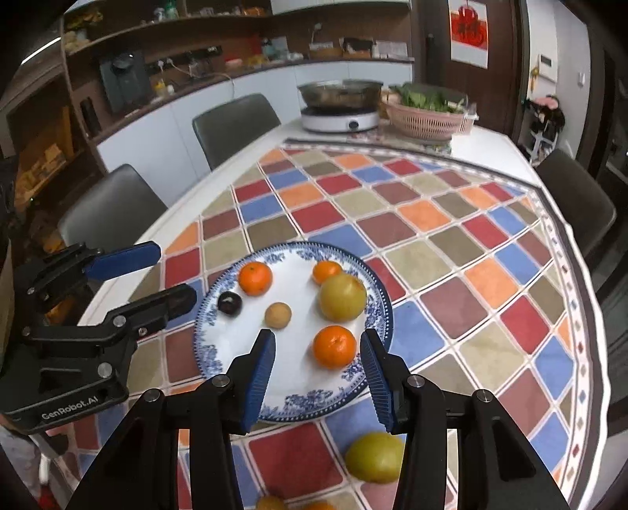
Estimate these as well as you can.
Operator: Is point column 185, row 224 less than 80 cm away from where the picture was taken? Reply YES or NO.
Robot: YES.
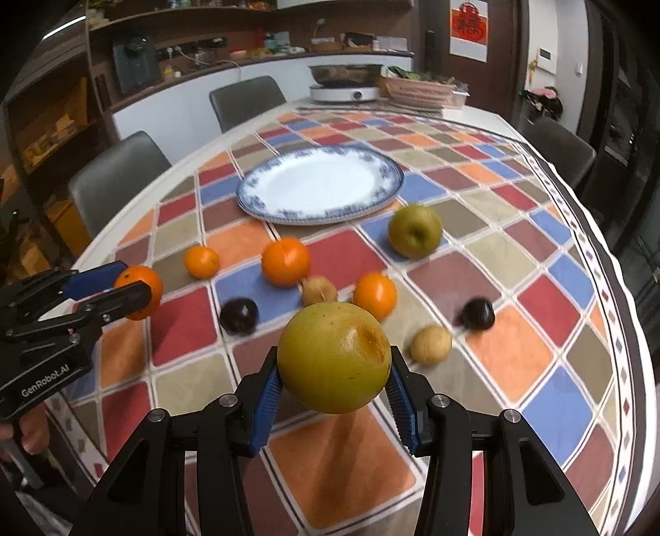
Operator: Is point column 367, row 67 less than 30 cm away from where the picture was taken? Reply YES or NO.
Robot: NO.
